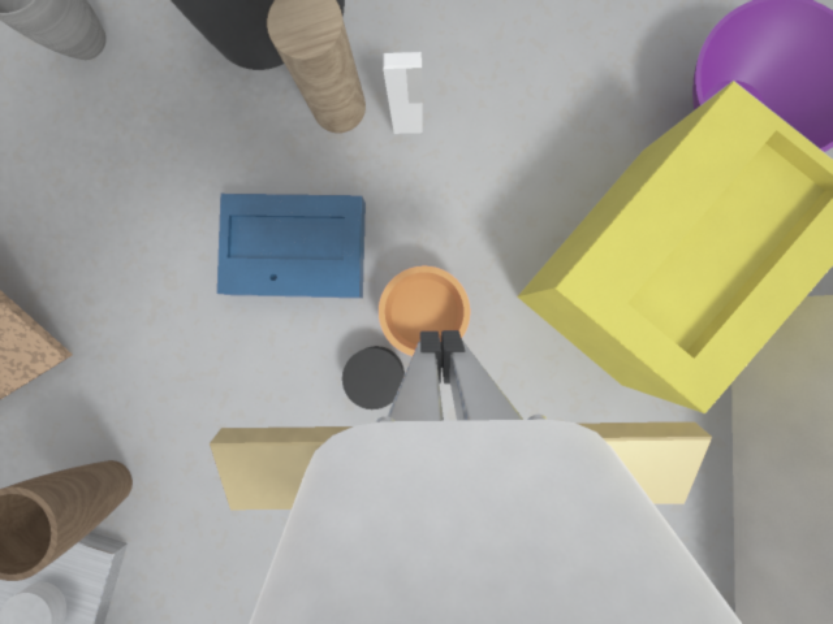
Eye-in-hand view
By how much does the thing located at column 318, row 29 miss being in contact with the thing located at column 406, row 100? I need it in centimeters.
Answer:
Approximately 2.1cm.
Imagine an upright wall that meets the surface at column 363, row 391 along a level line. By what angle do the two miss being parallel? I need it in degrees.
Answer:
Approximately 90 degrees.
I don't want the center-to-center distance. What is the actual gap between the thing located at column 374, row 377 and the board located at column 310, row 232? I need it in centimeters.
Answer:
Approximately 3.2cm.
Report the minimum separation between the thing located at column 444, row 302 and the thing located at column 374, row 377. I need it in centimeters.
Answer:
Approximately 0.6cm.
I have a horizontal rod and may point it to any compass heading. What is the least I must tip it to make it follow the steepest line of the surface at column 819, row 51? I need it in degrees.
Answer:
Approximately 52 degrees.
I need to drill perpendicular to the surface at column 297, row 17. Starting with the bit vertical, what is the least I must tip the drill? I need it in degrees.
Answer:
Approximately 0 degrees.
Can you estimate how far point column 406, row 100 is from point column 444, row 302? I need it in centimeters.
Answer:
Approximately 11.9cm.
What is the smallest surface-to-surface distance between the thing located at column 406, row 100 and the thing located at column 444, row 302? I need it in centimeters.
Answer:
Approximately 9.2cm.
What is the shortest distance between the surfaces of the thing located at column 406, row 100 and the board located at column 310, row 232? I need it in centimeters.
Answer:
Approximately 5.0cm.
